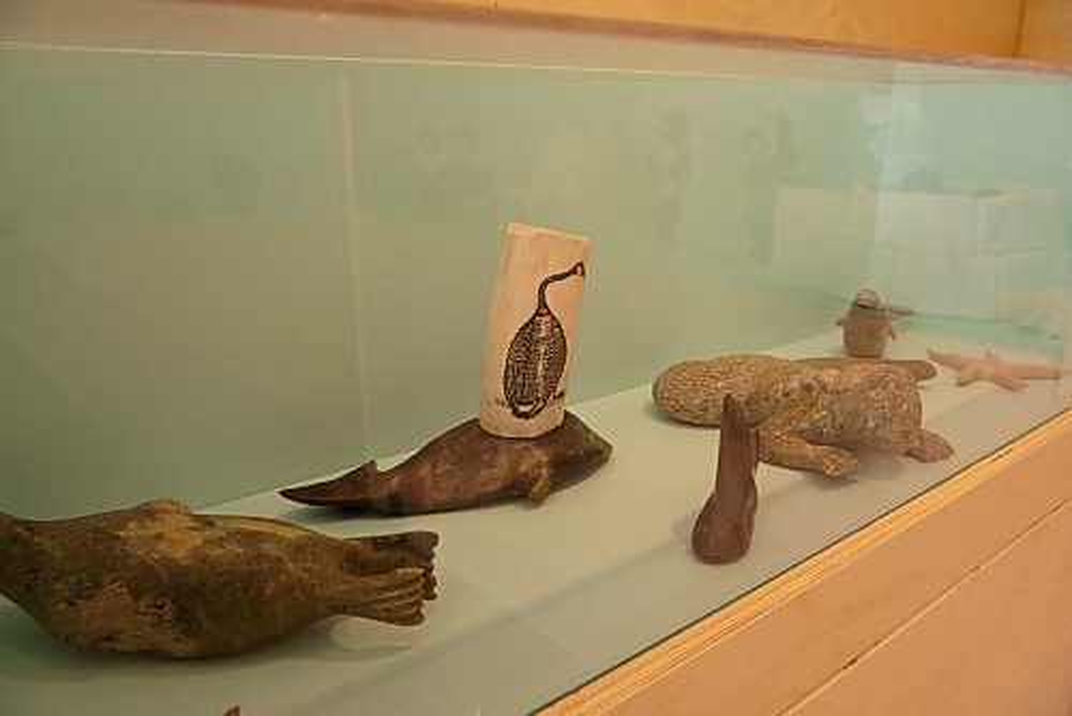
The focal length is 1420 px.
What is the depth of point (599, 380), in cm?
125.8
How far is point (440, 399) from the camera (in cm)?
107.6
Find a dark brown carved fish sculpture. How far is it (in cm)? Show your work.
Pixel: (466, 472)
Edge pixels: (281, 494), (607, 446)
Apparent span = sqrt((607 - 281)**2 + (494 - 446)**2) = 330 px
Physical span ~ 23.0 cm
Distance from the camera = focal length * physical span / apparent span = 1420 * 23.0 / 330 = 99.0 cm
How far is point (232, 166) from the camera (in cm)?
91.2
